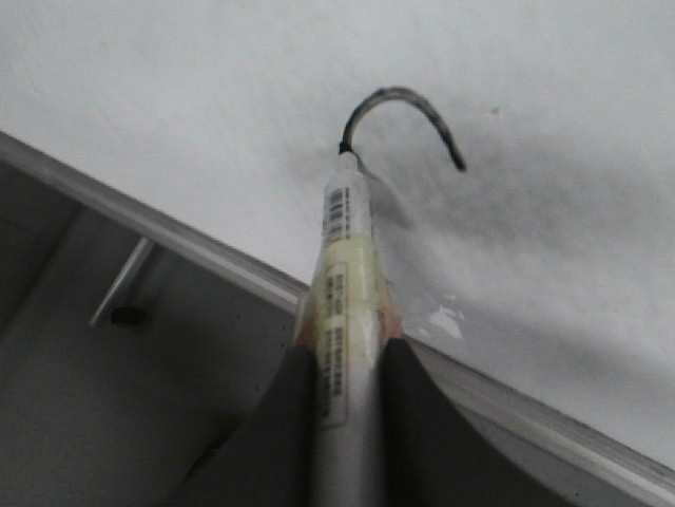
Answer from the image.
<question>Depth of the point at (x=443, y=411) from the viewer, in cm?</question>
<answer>about 8.4 cm</answer>
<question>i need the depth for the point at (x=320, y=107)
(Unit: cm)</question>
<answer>about 17.5 cm</answer>
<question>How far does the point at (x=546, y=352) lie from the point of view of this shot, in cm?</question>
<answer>about 18.2 cm</answer>
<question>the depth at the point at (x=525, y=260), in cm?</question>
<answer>about 16.7 cm</answer>
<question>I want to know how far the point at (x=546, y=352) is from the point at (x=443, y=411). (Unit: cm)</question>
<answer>about 11.3 cm</answer>
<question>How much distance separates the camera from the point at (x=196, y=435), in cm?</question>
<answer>about 110.8 cm</answer>
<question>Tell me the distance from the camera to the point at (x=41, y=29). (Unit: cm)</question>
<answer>about 22.1 cm</answer>
